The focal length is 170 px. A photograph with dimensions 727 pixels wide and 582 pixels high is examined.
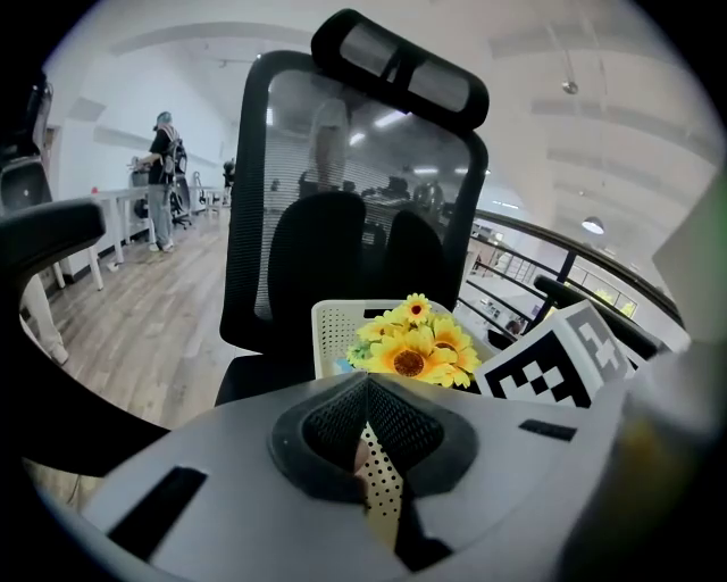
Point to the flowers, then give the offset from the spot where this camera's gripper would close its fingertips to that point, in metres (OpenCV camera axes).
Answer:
(419, 354), offset (0.057, 0.026, 0.085)

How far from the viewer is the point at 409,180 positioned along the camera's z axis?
0.904 ft

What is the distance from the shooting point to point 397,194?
0.274m

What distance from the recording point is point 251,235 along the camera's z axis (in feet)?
0.668

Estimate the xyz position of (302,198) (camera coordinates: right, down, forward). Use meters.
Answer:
(-0.088, -0.128, 0.220)

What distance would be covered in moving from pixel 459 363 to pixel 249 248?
31.4 centimetres

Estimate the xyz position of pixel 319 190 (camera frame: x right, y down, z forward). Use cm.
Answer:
(-6.6, -14.2, 22.5)

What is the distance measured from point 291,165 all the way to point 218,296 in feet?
4.255

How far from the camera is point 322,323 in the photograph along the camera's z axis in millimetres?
273

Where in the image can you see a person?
(163,172)

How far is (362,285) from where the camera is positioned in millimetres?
301

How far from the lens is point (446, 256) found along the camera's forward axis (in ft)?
1.125

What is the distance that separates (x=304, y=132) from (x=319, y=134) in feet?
0.073

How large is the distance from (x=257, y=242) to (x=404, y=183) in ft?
0.850

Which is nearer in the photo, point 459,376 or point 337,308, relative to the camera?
point 459,376

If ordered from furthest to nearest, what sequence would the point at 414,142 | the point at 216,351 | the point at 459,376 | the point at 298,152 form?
the point at 216,351
the point at 414,142
the point at 298,152
the point at 459,376

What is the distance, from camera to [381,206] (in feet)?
0.881

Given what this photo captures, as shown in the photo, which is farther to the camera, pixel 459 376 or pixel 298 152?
pixel 298 152

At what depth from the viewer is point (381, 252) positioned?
292mm
